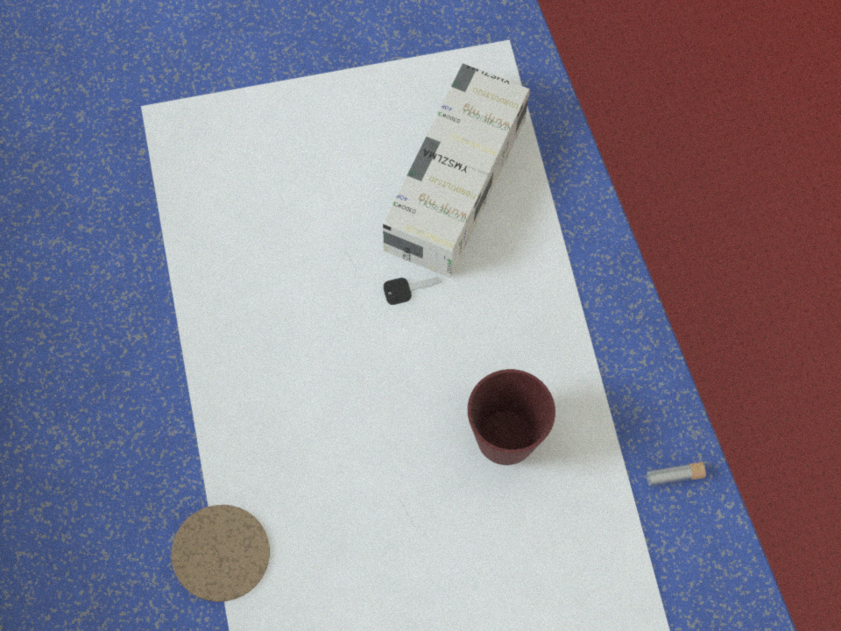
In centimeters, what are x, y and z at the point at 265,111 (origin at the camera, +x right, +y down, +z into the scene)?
(-15.1, -19.9, 152.6)

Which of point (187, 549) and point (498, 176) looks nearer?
point (187, 549)

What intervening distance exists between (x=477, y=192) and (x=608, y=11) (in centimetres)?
107.1

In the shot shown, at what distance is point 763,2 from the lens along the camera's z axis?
2419 mm

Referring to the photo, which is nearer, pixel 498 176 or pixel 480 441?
pixel 480 441

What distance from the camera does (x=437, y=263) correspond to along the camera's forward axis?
1443 millimetres

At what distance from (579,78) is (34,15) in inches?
40.07

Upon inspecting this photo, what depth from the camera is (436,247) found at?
1412mm

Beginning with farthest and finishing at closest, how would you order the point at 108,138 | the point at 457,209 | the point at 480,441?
the point at 108,138, the point at 457,209, the point at 480,441

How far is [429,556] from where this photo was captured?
1.36 metres

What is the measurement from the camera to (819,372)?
7.200 feet

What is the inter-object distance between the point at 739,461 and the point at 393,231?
0.90m

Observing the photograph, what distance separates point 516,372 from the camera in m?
1.35

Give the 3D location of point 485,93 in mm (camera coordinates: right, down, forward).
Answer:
(61, -208, 1466)

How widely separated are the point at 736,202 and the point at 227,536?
3.858 feet

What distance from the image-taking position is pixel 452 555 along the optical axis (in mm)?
1365

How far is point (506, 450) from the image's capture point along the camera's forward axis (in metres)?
1.32
